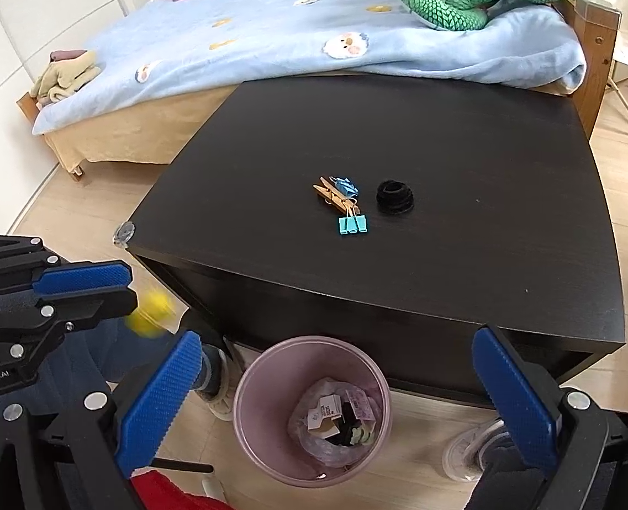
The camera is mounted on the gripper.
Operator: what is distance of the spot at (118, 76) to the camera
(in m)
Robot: 0.759 metres
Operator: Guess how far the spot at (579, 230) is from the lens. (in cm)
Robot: 25.9 centimetres
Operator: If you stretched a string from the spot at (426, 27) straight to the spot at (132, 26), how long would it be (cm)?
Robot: 145.1 centimetres
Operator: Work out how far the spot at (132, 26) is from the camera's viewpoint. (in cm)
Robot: 117.1 centimetres
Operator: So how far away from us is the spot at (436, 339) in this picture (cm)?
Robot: 34.9 centimetres
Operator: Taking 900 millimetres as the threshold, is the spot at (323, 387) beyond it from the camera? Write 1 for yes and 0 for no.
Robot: 0
